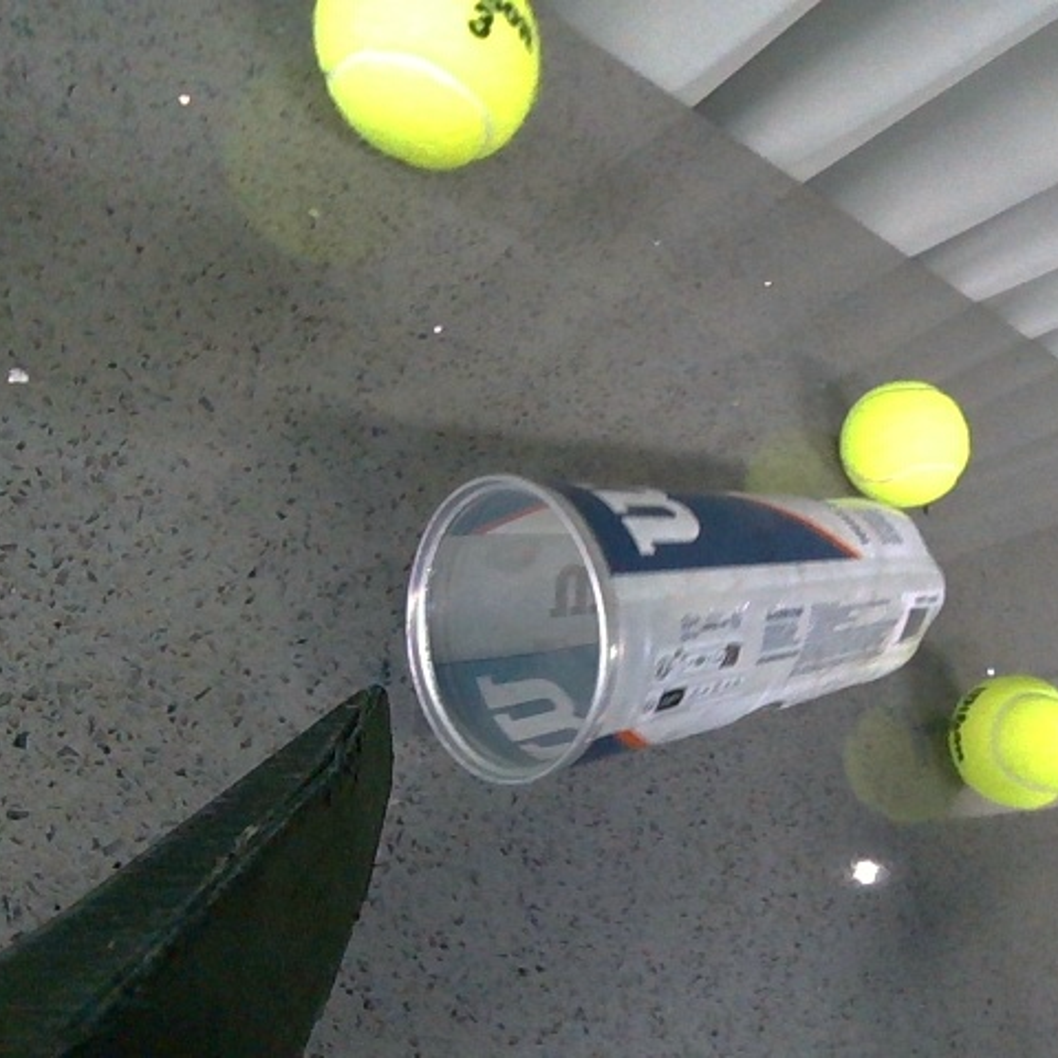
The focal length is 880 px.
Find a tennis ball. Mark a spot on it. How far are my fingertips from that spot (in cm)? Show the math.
Where the fingertips would meet: at (740, 727), depth: about 10.2 cm
Tennis ball: at (430, 78), depth: about 25.8 cm
Forward = object depth - fingertip depth = 25.8 - 10.2 = 15.6 cm
Right of the fingertips: about -7.8 cm
Down from the fingertips: about -15.9 cm
Straight-line distance = sqrt(forward^2 + right^2 + down^2) = sqrt(15.6^2 + (-7.8)^2 + (-15.9)^2) = 23.6 cm
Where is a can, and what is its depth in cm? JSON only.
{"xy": [616, 622], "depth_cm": 19.8}
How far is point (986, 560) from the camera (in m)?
0.623
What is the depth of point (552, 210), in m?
0.367
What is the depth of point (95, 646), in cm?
18.8
